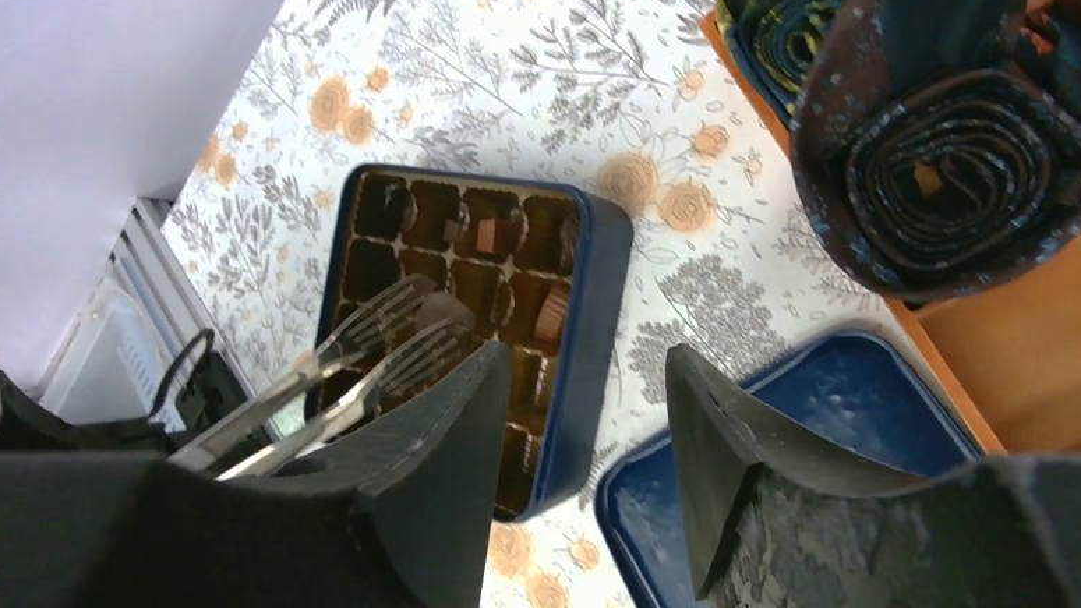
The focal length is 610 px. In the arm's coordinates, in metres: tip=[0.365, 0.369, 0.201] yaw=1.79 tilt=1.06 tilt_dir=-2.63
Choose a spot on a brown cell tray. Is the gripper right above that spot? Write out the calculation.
Brown cell tray: pixel (417, 216)
Spot straight below the gripper: (756, 349)
Offset right in the picture ≈ -0.196 m
Offset up in the picture ≈ 0.084 m
Picture right, in the arm's axes = (cos(yaw), sin(yaw)) = (cos(1.79), sin(1.79)) = (-0.217, 0.976)
Picture up, in the arm's axes = (-sin(yaw), cos(yaw)) = (-0.976, -0.217)
Move = offset right * picture right + offset up * picture up = -0.196 * (-0.217, 0.976) + 0.084 * (-0.976, -0.217) = (-0.039, -0.210) m
Goal = tip + move = (0.365, 0.369) + (-0.039, -0.210) = (0.326, 0.159) m
Distance to move = sqrt((-0.039)^2 + (-0.210)^2) = 0.214 m
Lined up (within 0.02 m)? 0.214 >= 0.02, so no
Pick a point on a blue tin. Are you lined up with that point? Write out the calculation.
Blue tin: pixel (516, 241)
Spot straight below the gripper: (756, 349)
Offset right in the picture ≈ -0.123 m
Offset up in the picture ≈ 0.062 m
Picture right, in the arm's axes = (cos(yaw), sin(yaw)) = (cos(1.79), sin(1.79)) = (-0.217, 0.976)
Picture up, in the arm's axes = (-sin(yaw), cos(yaw)) = (-0.976, -0.217)
Move = offset right * picture right + offset up * picture up = -0.123 * (-0.217, 0.976) + 0.062 * (-0.976, -0.217) = (-0.034, -0.134) m
Goal = tip + move = (0.365, 0.369) + (-0.034, -0.134) = (0.331, 0.235) m
Distance to move = sqrt((-0.034)^2 + (-0.134)^2) = 0.138 m
Lined up (within 0.02 m)? 0.138 >= 0.02, so no
